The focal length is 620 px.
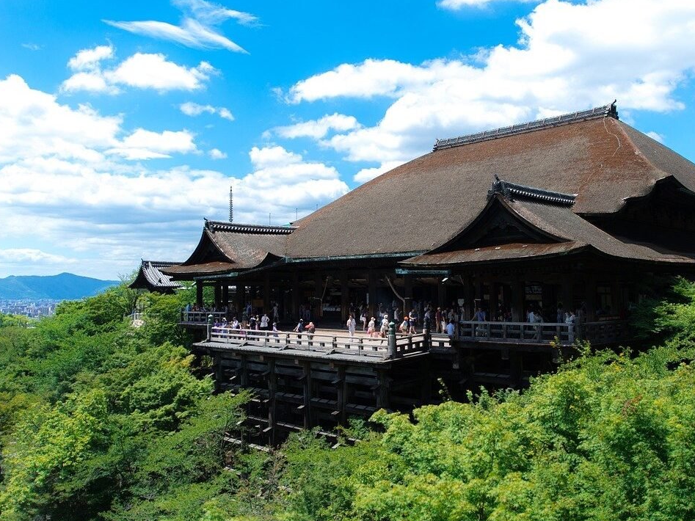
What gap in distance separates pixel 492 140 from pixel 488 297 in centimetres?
1278

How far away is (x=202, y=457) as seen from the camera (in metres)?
19.3

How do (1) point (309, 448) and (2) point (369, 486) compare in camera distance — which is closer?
(2) point (369, 486)

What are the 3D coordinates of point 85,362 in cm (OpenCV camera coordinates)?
(-1242, 484, 3046)

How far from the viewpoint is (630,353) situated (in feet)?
64.4

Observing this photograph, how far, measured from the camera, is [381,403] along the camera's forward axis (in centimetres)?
2081

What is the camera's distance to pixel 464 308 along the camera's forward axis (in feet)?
73.5

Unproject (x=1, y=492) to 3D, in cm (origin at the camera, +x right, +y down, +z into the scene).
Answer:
(-1160, 780, 2179)

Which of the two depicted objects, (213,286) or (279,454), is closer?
(279,454)

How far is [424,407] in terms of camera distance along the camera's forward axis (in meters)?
14.4

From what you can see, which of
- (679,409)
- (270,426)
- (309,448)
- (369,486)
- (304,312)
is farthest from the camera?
(304,312)

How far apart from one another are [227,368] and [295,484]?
13.9 metres

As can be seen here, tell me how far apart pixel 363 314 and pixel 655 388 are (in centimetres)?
1645

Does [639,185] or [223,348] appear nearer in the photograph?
[639,185]

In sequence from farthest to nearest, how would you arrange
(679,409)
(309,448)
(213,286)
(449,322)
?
(213,286), (449,322), (309,448), (679,409)

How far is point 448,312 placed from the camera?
23484 mm

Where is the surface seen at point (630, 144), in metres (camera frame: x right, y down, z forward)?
(12.37, -5.05, 26.12)

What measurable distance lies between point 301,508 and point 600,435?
22.5 ft

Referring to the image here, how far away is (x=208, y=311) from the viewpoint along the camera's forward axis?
3203 centimetres

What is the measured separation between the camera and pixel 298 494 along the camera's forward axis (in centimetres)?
1425

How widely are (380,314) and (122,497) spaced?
11.8 m

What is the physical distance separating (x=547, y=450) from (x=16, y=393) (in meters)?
27.2

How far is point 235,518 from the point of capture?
1363cm
